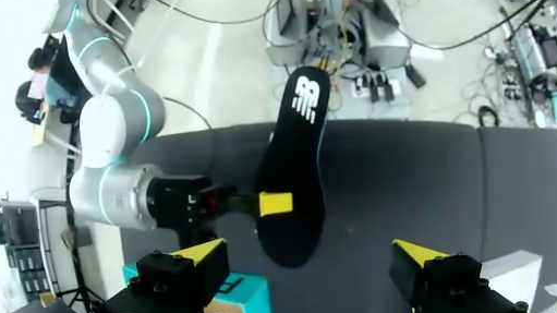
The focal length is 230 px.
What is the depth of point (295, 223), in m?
0.28
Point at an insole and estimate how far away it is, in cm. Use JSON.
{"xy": [294, 163], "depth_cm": 27.8}
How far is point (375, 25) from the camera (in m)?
1.05
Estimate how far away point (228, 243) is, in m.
0.55
